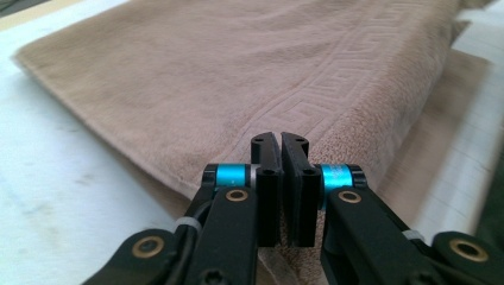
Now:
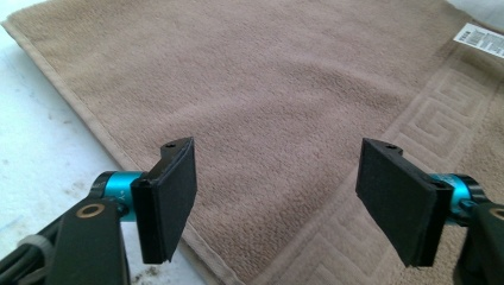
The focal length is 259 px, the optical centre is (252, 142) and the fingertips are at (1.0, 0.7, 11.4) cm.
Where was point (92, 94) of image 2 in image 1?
[89, 102]
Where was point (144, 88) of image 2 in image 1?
[129, 95]
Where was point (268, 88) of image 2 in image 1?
[224, 77]
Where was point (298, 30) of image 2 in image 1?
[251, 34]
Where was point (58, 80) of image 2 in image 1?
[61, 94]
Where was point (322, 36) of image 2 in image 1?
[271, 32]
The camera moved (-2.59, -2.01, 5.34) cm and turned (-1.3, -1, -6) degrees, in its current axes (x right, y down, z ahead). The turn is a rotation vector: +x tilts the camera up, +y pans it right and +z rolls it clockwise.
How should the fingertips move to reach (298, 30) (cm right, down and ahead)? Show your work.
Match in image 1: (251, 34)
Lens distortion: small
With the camera's turn undone = (251, 34) rotated by (1.3, 1, 6) degrees = (267, 28)
Shift in x = 267 - 298 = -31 px
Pixels from centre = 267 - 252 = 15 px
Depth = (focal length × move right - pixels from centre × move ahead) / shift = (259 × (-2.59) - 15 × 5.34) / (-31) = (-670.81 - 80.1) / (-31) = -750.91 / (-31) = 24.2 cm
Right of the camera ≈ 4.4 cm
Down from the camera ≈ -10.6 cm
Offset = (right, down, depth) - fingertips = (4.4, -10.6, 24.2) - (1.0, 0.7, 11.4) = (3.4, -11.3, 12.8) cm
Between the fingers? no
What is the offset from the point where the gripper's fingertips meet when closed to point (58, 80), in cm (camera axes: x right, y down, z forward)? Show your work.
Match in image 1: (61, 94)
Lens distortion: small
With the camera's turn undone = (61, 94) rotated by (1.3, 1, 6) degrees = (73, 69)
Shift in x = 73 - 58 = 15 px
Pixels from centre = 73 - 252 = -179 px
Depth = (focal length × move right - pixels from centre × move ahead) / shift = (259 × (-2.59) - (-179) × 5.34) / 15 = (-670.81 - (-955.86)) / 15 = 285.05 / 15 = 19.0 cm
Right of the camera ≈ -14.4 cm
Down from the camera ≈ -4.6 cm
Offset = (right, down, depth) - fingertips = (-14.4, -4.6, 19.0) - (1.0, 0.7, 11.4) = (-15.4, -5.3, 7.6) cm
Between the fingers? no
